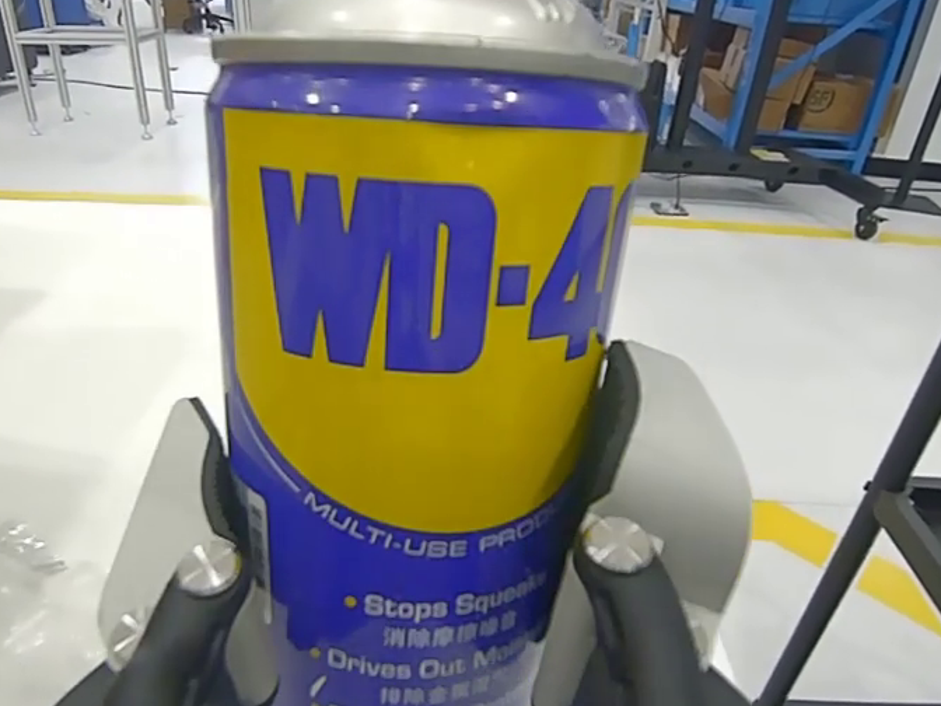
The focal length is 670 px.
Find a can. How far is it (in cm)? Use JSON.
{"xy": [427, 147], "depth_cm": 7.1}
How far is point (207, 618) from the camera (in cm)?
8.1
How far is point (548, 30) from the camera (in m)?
0.076
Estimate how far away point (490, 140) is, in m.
0.072
